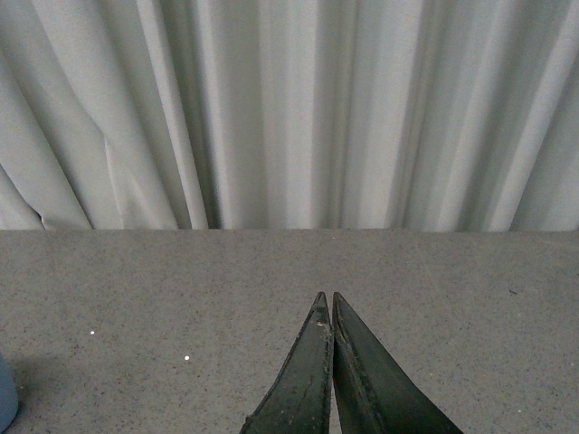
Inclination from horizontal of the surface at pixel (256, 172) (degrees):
89°
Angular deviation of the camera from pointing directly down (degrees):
59°
